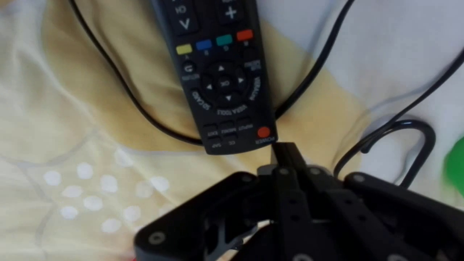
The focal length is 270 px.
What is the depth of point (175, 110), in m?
0.17
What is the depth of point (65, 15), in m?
0.13
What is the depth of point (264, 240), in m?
0.09
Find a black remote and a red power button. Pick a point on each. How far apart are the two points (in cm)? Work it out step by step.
Black remote: pixel (210, 27), depth ~ 13.3 cm
Red power button: pixel (265, 131), depth ~ 17.0 cm
Offset in the image plane ~ 6.1 cm
Depth offset = 17.0 - 13.3 = 3.7 cm
Straight-line distance = sqrt(offset in the image plane**2 + depth offset**2) = sqrt(6.1**2 + 3.7**2) = 7.1 cm
